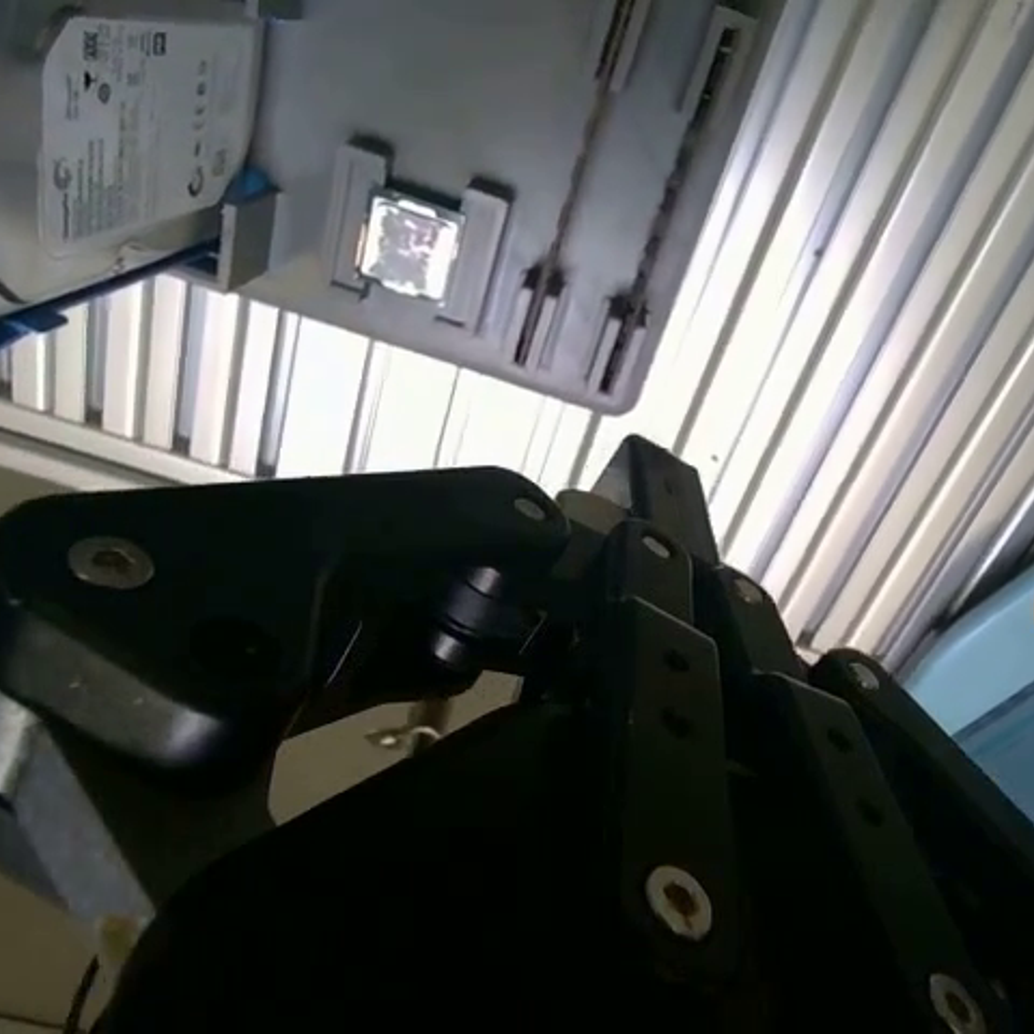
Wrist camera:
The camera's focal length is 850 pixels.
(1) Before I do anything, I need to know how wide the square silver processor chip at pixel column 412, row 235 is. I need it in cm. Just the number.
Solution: 3.5
